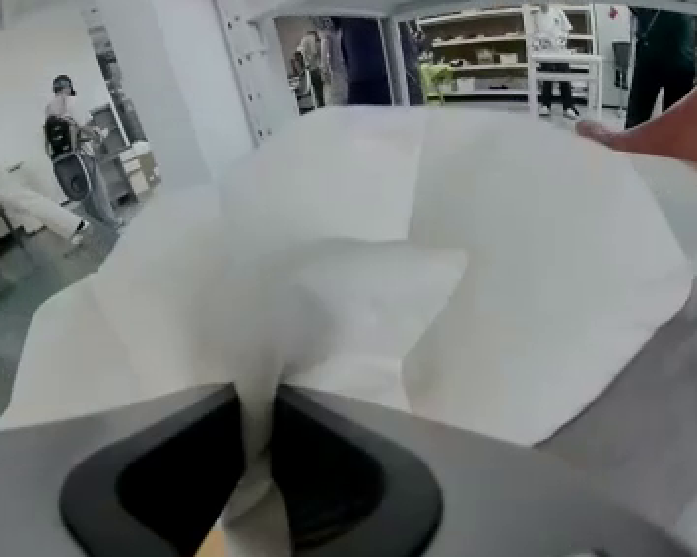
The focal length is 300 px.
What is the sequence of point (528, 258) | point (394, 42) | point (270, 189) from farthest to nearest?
point (394, 42) > point (270, 189) > point (528, 258)

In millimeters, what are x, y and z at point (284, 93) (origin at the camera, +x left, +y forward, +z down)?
(97, 449, -321)

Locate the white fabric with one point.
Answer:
(414,306)

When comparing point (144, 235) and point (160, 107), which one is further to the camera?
point (160, 107)

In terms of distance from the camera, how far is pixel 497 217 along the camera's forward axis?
9.21 inches

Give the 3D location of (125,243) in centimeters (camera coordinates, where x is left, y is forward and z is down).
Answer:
(30.8, 33.5, -4.5)

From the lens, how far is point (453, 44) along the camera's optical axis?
3.929m

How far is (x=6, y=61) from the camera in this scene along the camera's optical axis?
4.052 feet

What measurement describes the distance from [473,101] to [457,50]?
0.990 m

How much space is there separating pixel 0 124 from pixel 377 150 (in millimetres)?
3914

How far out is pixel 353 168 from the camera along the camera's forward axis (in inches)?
10.98

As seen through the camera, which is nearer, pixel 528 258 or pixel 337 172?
pixel 528 258

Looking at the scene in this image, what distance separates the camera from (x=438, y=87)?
165.20 inches

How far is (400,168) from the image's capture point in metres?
0.267

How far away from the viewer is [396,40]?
0.725m

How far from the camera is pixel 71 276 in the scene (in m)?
1.159

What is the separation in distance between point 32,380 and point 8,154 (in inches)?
140.82

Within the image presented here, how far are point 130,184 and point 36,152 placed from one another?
1.189 meters
